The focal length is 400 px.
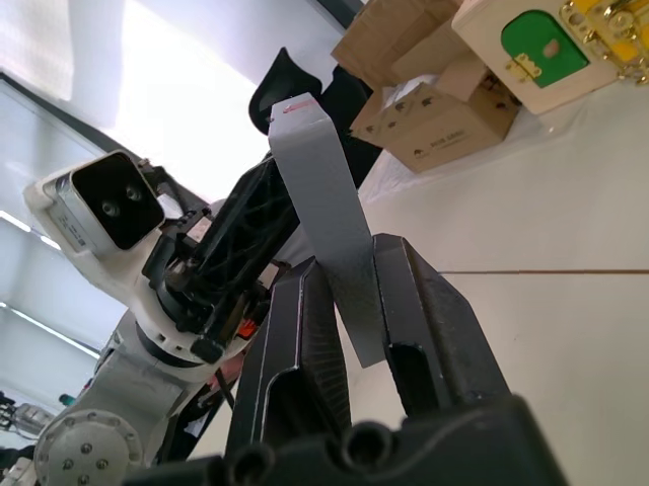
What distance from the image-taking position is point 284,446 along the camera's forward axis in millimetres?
56

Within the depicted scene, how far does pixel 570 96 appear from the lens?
1.151 ft

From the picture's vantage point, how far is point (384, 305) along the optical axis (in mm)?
70

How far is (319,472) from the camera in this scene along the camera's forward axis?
0.050m

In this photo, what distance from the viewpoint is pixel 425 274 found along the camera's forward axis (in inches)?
3.02

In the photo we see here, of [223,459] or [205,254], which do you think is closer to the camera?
[223,459]

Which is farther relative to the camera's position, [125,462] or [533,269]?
[533,269]

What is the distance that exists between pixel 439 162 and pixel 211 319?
0.392 metres

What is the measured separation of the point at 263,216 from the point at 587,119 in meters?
0.350

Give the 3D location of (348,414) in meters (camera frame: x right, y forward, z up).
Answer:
(0.004, 0.074, -0.033)

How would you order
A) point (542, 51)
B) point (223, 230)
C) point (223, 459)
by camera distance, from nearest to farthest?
point (223, 459)
point (223, 230)
point (542, 51)

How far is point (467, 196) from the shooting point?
412 mm

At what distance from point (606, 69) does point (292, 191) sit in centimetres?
34.5

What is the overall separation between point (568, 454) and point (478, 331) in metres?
0.166

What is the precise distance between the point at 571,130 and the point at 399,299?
38.4 cm

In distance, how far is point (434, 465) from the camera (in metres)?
0.046

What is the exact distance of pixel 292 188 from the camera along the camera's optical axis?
0.089 metres

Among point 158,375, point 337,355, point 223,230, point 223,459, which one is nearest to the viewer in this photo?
point 223,459

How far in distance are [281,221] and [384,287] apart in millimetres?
82

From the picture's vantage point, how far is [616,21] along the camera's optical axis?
0.273m

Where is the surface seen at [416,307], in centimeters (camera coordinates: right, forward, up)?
(1.6, 6.8, -1.2)

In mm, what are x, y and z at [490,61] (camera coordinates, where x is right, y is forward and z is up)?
(149, 353, 162)

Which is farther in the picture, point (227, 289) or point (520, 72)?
point (520, 72)
